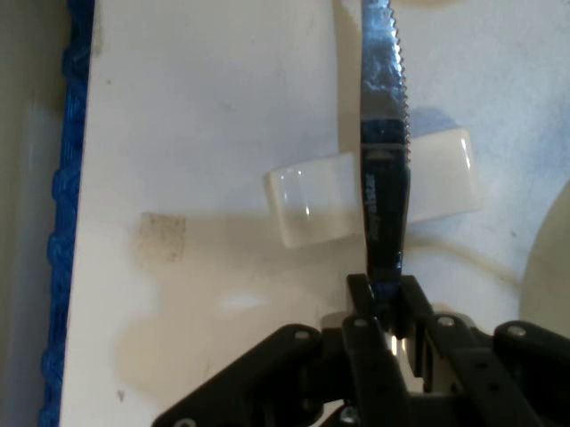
Query: Camera-to-spot at pixel [414, 293] range (cm)?
Result: I'd estimate 16.4 cm.
Query: Where in the image do you see the steel knife, and how far from the camera (in cm)?
Result: [384, 160], 16.4 cm
Query: Given the spot at pixel [182, 78] and the spot at pixel [469, 358], return the one closer to the camera.
Result: The spot at pixel [469, 358] is in front.
